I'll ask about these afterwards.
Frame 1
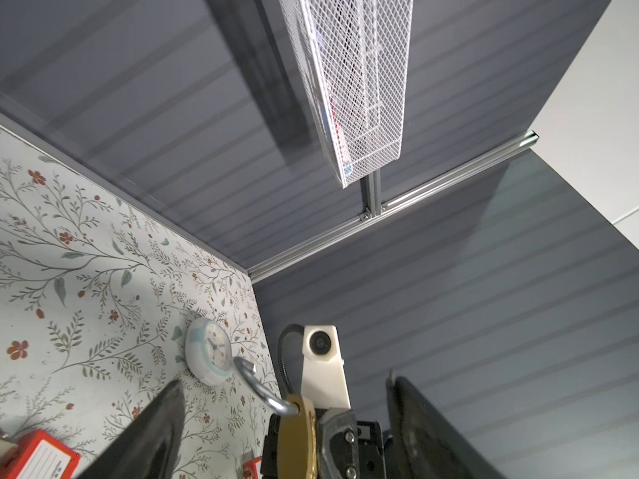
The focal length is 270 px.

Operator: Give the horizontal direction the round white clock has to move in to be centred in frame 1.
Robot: Right
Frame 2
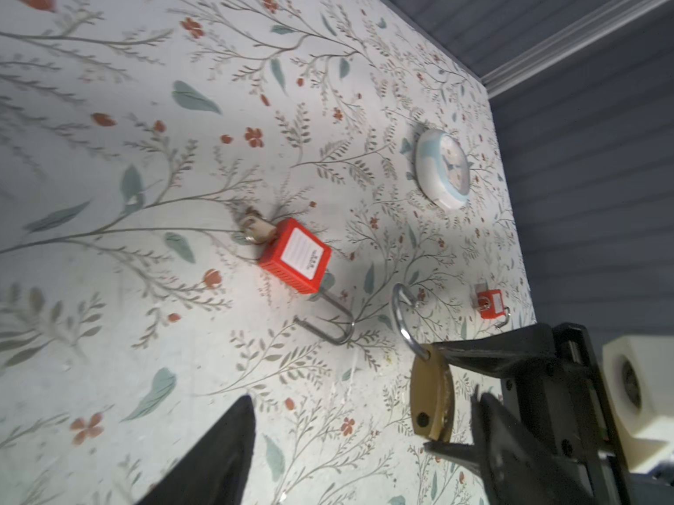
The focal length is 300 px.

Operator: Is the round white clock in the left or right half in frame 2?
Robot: Right
